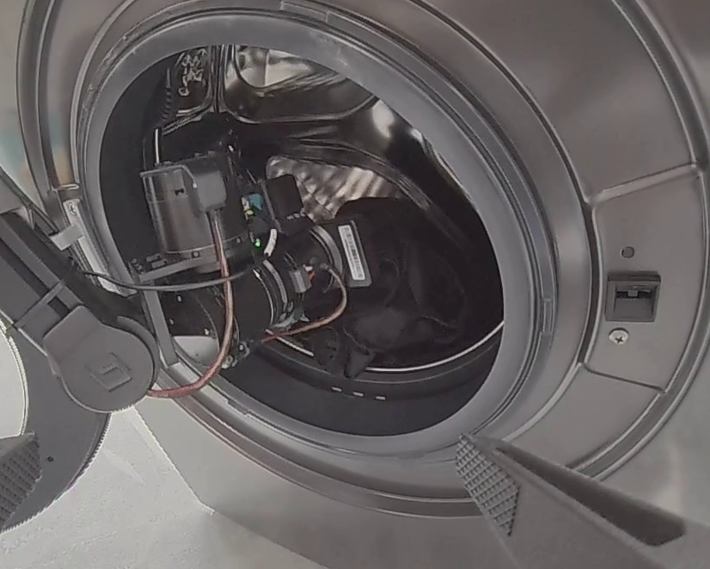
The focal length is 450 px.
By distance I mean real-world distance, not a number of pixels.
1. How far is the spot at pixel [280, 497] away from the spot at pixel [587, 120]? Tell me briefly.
Roughly 0.460 metres.
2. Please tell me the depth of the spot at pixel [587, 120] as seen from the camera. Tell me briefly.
About 0.153 metres from the camera.
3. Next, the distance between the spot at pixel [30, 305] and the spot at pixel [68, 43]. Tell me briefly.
Around 0.169 metres.
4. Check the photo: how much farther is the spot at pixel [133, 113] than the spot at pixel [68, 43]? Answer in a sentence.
It's 0.043 metres farther away.
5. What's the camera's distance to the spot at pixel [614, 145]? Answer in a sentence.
That's 0.154 metres.
